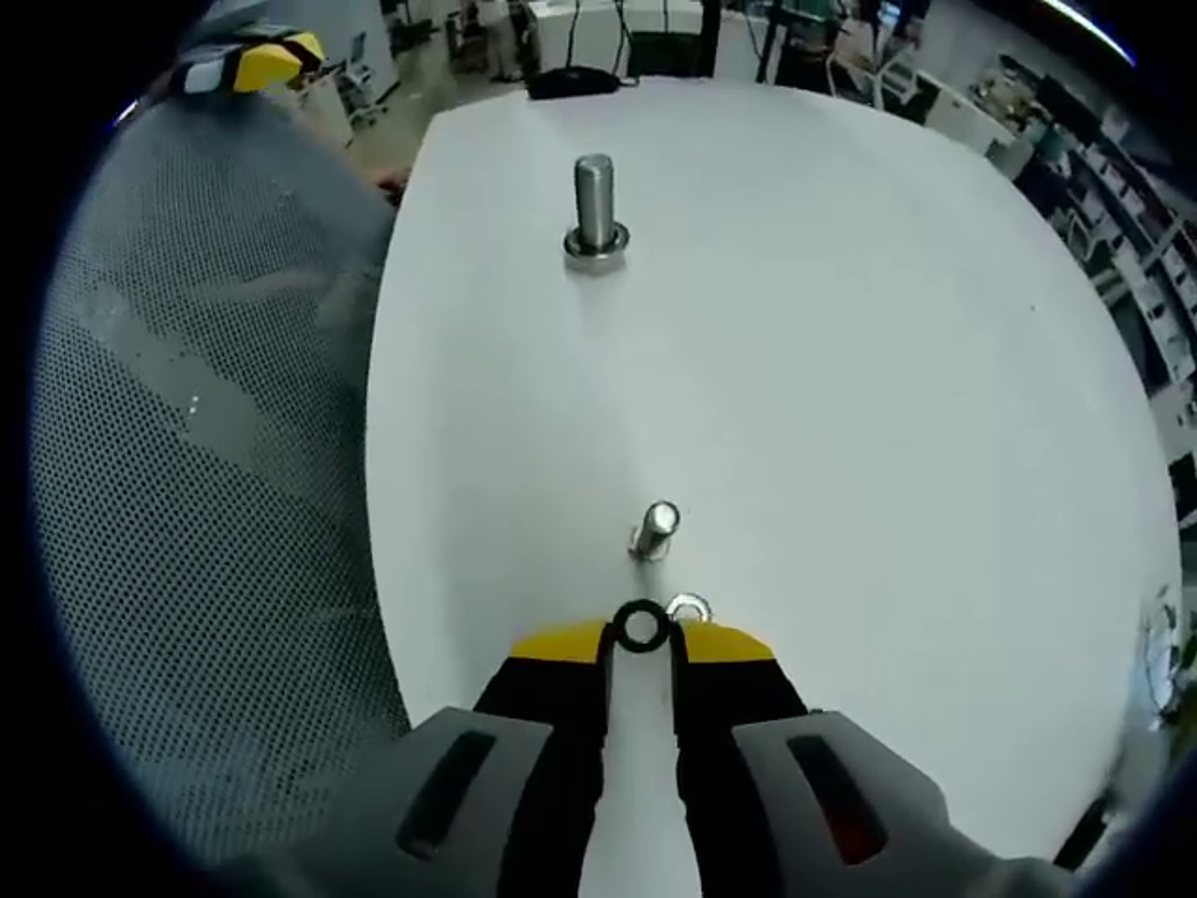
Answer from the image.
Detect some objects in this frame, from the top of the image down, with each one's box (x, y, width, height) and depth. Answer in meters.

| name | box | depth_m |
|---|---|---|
| silver metal bolt | [563, 153, 67, 122] | 0.196 |
| silver metal washer | [563, 223, 67, 52] | 0.202 |

